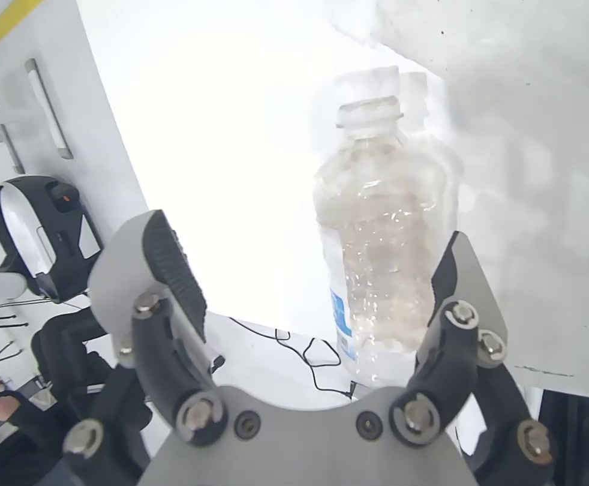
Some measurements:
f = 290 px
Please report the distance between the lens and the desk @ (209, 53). 18.7 cm.
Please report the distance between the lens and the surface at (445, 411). 6.3 cm.
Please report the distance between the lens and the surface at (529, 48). 11.2 cm.
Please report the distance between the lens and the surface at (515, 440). 6.3 cm.
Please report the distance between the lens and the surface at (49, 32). 106.2 cm.
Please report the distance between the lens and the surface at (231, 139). 21.4 cm.
